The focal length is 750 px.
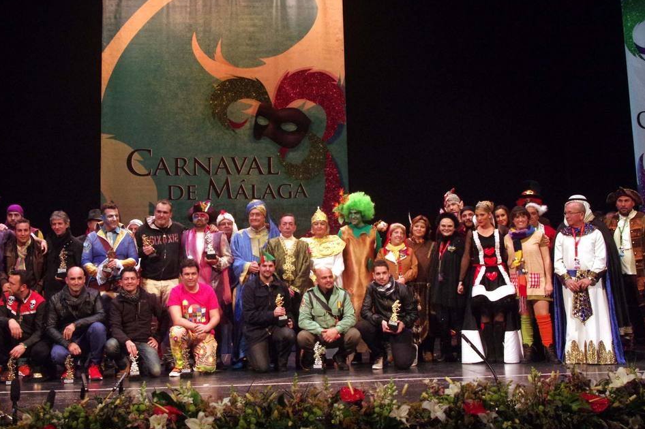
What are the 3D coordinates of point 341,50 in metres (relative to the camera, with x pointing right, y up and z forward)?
(0.21, 1.85, 8.50)

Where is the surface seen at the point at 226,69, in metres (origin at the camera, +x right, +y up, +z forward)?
(-1.08, 1.64, 8.40)

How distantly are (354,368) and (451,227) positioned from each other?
1.53m

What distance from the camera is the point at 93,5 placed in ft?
27.4

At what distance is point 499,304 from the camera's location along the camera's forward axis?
6.47 meters

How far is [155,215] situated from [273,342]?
1566 mm

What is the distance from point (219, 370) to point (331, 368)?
3.09ft

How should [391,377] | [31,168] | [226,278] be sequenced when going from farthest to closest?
[31,168]
[226,278]
[391,377]

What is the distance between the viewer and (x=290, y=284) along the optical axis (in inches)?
264

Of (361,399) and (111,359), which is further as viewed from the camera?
(111,359)

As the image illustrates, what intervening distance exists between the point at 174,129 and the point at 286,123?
1240 mm

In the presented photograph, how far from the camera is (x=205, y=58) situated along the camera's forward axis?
27.5 feet

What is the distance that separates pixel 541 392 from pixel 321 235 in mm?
4038

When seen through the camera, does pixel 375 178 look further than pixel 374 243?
Yes

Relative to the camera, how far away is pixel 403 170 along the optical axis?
8.59 meters

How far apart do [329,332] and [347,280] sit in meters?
0.91

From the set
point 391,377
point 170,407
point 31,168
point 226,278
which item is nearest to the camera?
point 170,407

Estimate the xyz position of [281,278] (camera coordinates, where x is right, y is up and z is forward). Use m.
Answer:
(-0.37, -0.57, 6.65)

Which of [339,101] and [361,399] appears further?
[339,101]

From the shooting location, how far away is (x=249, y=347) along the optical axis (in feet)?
20.6

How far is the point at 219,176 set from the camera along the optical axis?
8.31m

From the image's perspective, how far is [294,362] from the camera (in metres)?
7.12

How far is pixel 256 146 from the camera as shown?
27.5 feet
